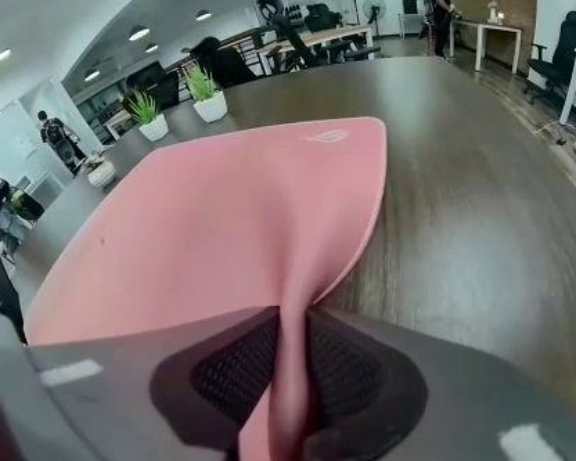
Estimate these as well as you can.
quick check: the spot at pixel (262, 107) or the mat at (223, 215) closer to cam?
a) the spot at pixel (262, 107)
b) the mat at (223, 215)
b)
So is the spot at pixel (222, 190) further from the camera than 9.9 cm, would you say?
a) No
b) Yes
b)
